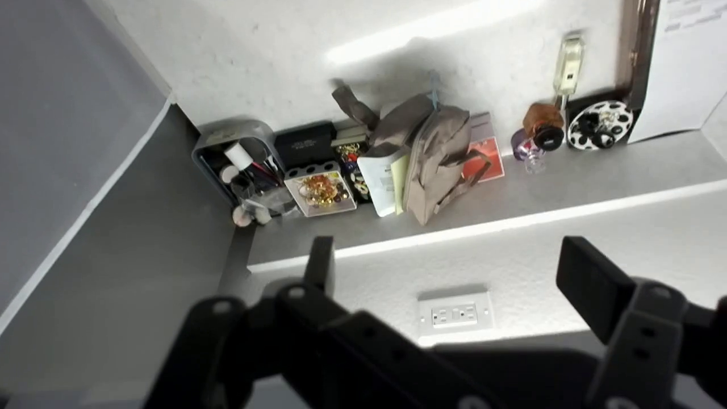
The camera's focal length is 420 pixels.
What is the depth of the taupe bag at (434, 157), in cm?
76.2
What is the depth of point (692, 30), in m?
0.593
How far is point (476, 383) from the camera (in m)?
0.075
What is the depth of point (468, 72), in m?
0.715
